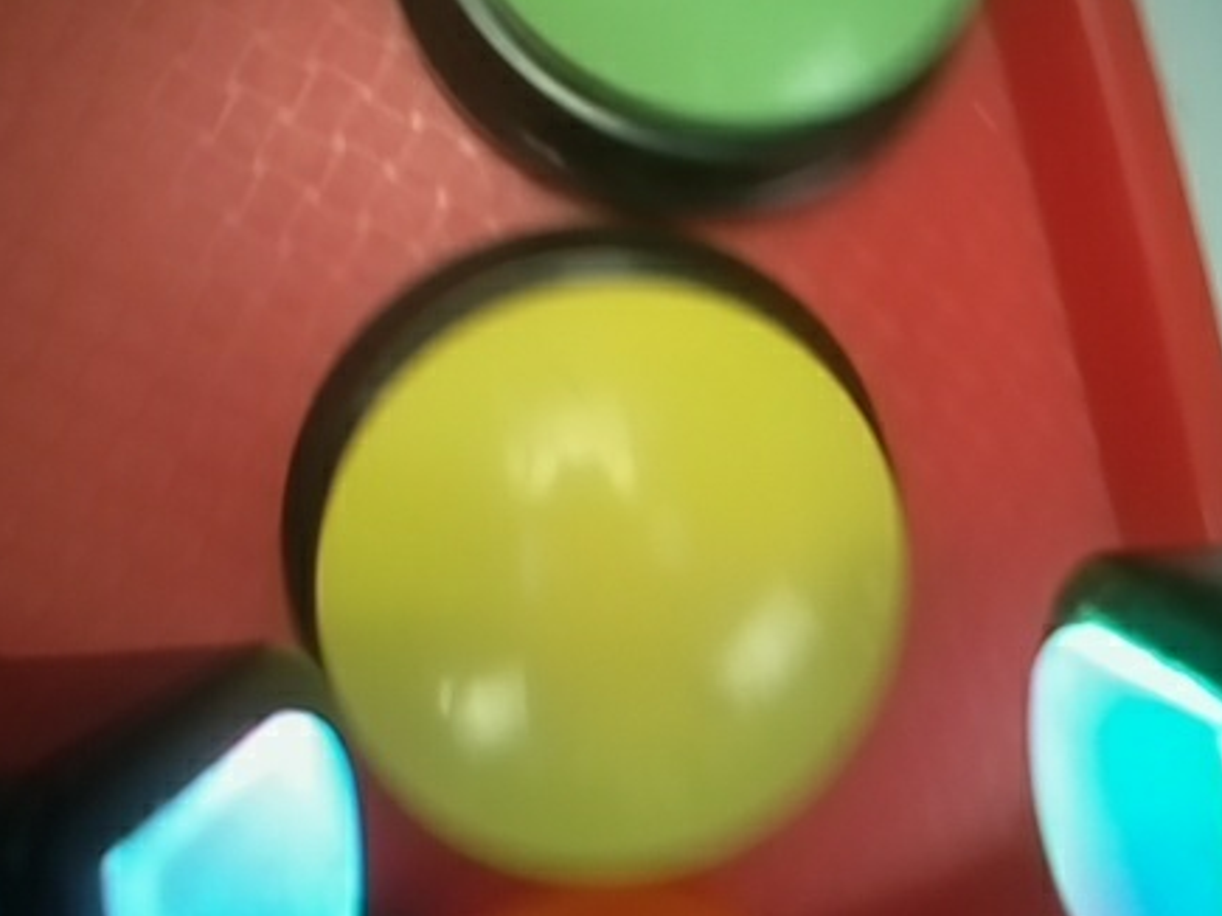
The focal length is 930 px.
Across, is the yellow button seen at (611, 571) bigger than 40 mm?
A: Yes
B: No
A
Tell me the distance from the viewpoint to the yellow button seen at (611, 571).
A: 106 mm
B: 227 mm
A
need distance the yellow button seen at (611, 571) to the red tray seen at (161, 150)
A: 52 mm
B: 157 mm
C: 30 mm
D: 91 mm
D
